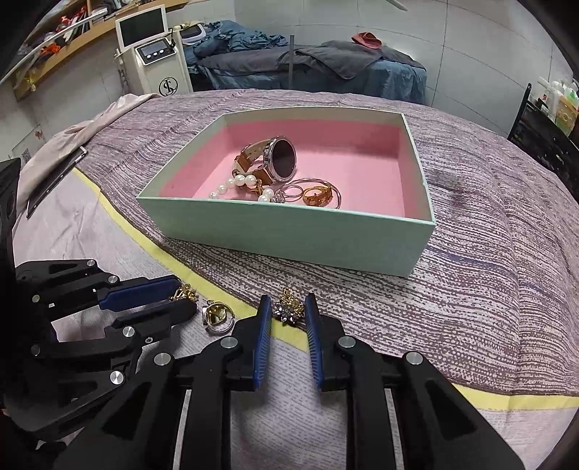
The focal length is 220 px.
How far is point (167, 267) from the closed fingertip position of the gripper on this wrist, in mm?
103

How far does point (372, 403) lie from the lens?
0.049 meters

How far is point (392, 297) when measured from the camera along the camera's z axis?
118 millimetres

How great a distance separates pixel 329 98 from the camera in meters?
0.329

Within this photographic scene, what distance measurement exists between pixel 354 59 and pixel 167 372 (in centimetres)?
87.9

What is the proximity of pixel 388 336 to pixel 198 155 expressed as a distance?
22.4 cm

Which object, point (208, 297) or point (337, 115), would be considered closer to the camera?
point (208, 297)

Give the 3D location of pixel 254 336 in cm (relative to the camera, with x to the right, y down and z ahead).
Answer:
(-1.5, 3.9, 8.6)

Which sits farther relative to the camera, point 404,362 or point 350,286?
point 350,286

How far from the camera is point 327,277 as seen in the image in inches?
5.24

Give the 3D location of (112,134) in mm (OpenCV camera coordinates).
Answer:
(-446, -277, 375)

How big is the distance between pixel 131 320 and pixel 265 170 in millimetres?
146

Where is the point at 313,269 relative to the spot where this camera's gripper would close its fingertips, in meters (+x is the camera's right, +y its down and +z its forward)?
(0.014, -0.020, 0.008)

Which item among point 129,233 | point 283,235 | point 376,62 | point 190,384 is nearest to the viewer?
point 190,384

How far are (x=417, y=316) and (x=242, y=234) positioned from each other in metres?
0.116

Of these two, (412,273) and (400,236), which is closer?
(400,236)

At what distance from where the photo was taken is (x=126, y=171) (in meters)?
0.246

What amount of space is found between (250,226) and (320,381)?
0.294 feet

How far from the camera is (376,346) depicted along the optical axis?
0.102m

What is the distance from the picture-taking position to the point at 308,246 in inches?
4.94

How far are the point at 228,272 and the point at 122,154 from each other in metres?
0.339

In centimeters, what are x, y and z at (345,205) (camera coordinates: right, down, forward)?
(4.4, -3.0, 16.9)

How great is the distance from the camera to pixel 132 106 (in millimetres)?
482

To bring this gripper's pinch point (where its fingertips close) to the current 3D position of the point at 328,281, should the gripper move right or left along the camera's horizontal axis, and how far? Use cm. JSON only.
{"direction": "right", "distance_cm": 2.2}

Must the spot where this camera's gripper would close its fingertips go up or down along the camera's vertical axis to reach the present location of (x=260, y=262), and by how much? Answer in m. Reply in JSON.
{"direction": "up", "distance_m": 0.024}

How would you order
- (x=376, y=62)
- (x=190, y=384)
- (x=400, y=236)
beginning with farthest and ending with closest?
1. (x=376, y=62)
2. (x=400, y=236)
3. (x=190, y=384)

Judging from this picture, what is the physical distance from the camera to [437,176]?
0.172 meters
